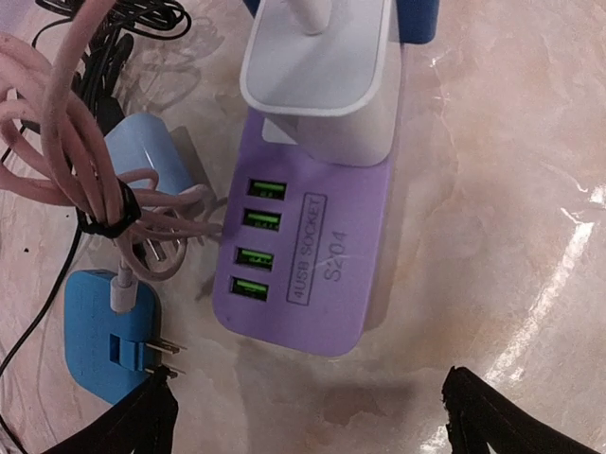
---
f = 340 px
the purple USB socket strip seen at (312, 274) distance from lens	3.8 in
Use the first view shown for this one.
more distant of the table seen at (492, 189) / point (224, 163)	point (224, 163)
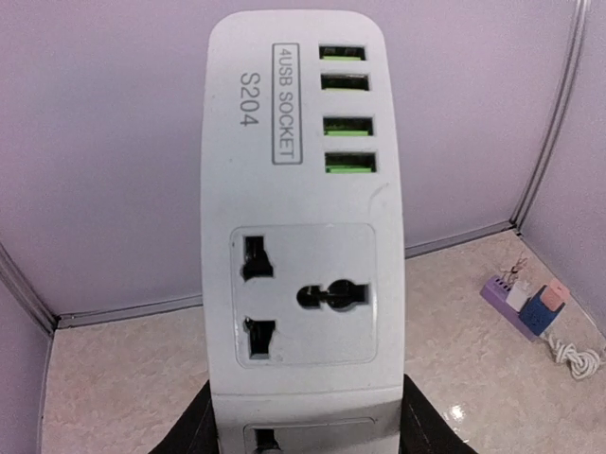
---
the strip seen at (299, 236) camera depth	3.0 in
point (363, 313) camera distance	3.0 in
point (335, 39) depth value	3.1 in
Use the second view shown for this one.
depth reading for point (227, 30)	3.1 in
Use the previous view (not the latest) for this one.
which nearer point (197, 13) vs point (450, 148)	point (450, 148)
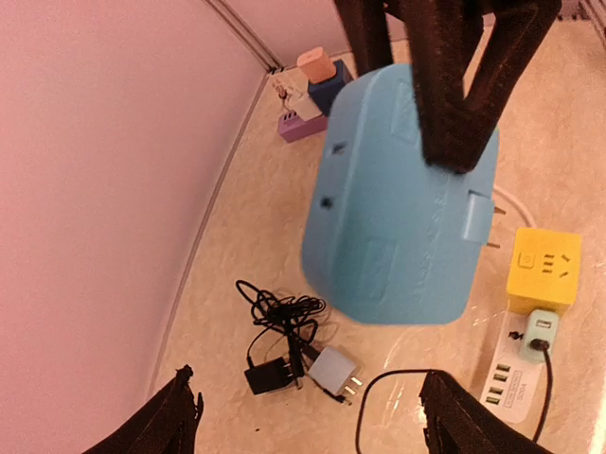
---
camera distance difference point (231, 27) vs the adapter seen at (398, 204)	24.4 in
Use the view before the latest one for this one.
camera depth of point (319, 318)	3.0 in
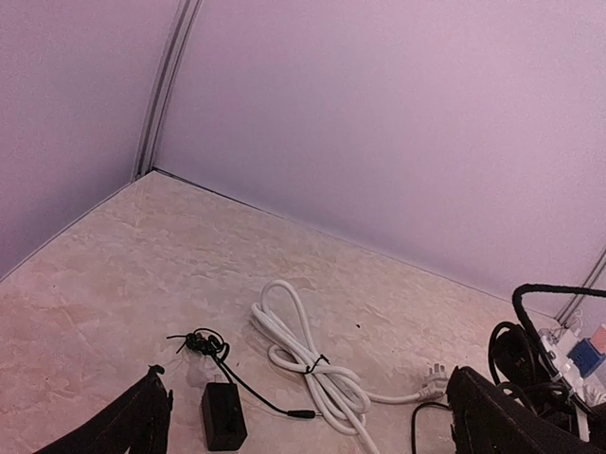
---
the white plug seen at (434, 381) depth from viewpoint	14.1 in
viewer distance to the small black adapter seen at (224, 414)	8.8 in
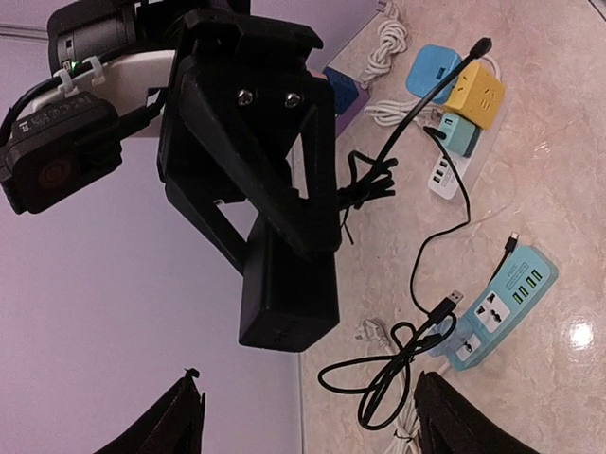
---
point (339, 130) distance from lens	25.6 in
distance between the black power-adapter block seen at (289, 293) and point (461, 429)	2.6 in
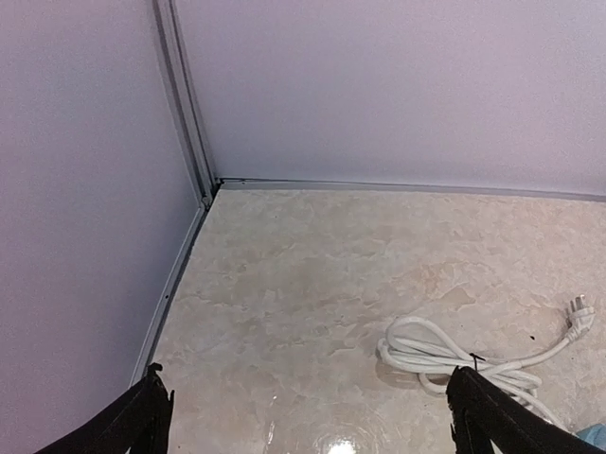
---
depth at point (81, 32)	9.2 in
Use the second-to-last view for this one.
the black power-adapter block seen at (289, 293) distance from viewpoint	4.2 in
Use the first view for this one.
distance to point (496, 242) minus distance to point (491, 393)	1.5 in
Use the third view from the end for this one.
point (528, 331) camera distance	6.8 in
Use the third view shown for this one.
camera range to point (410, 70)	2.7 in
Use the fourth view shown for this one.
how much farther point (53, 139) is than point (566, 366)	6.9 in
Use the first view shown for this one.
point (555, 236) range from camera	4.1 in
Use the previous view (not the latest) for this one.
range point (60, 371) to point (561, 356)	29.5 in
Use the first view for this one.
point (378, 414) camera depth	4.6 in
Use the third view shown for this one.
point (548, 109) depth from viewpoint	13.4 in
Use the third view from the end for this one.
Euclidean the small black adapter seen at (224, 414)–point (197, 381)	2.4 in
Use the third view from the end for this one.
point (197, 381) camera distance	10.7 in
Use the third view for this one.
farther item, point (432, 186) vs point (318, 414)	point (318, 414)
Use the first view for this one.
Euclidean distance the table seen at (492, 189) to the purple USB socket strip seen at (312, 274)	3.0 in
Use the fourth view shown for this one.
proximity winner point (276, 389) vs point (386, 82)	point (276, 389)
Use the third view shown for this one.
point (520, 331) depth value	9.9 in
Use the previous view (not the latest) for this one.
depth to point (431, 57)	12.6 in
